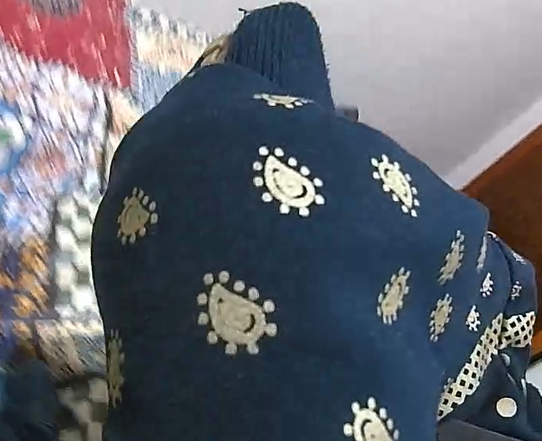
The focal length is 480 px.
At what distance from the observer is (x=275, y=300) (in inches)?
3.25

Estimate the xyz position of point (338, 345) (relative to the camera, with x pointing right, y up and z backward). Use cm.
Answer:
(1.2, -2.2, -8.1)

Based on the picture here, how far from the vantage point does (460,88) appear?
1759mm

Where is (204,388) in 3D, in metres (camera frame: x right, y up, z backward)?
(-0.012, -0.028, -0.078)

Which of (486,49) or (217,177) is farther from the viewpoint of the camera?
(486,49)

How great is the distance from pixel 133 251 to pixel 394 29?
5.123ft

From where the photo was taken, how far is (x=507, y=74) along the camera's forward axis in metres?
1.747

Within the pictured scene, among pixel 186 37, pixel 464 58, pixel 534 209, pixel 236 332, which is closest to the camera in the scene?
pixel 236 332

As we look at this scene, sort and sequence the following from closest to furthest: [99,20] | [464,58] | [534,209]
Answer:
1. [99,20]
2. [464,58]
3. [534,209]

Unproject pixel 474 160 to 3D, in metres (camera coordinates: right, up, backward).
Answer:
(0.960, 0.311, -2.149)

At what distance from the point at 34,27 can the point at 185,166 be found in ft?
1.296

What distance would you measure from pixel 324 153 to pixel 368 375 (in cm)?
4.4

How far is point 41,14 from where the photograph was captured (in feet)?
1.294

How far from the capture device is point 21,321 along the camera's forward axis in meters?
0.283

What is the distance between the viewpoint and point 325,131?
97 mm

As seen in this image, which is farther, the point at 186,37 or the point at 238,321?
the point at 186,37

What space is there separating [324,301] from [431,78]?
1.784 metres

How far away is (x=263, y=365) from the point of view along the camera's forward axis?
0.078 meters

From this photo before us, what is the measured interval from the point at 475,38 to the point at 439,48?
0.517ft

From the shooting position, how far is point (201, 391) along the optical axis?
0.077 metres

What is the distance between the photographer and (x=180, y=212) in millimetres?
88

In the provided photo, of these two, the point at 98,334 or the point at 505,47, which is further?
the point at 505,47
